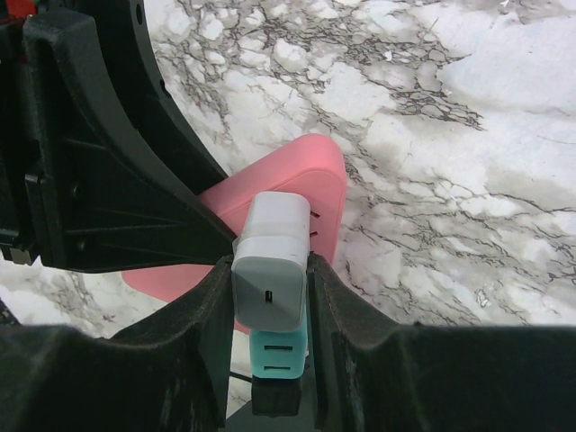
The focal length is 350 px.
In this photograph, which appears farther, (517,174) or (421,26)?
(421,26)

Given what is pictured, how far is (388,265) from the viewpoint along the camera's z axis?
9.91 inches

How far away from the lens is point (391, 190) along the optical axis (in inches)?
10.19

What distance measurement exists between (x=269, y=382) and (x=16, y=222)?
0.396 ft

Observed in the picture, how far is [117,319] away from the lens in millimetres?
324

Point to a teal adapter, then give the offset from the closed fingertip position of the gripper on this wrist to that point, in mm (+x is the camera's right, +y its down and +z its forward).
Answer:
(276,353), offset (0, 37, -1)

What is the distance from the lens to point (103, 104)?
115 mm

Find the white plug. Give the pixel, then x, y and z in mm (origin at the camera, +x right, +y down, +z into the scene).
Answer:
(270, 261), at (-7, 15, 121)

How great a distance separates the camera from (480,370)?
31mm

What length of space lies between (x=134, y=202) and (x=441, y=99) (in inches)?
8.77

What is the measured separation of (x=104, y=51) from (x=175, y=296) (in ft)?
0.408

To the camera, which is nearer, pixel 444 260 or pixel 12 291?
pixel 444 260

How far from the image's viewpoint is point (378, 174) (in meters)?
0.264

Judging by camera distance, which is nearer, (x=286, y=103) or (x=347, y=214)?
(x=347, y=214)

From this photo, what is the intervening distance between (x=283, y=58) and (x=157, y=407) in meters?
0.299

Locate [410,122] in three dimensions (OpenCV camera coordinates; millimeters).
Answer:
(89, -71, 261)

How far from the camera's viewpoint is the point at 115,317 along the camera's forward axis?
0.324m

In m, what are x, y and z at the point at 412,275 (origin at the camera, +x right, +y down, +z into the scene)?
(0.085, 0.040, 0.245)

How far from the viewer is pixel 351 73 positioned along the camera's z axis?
0.283m
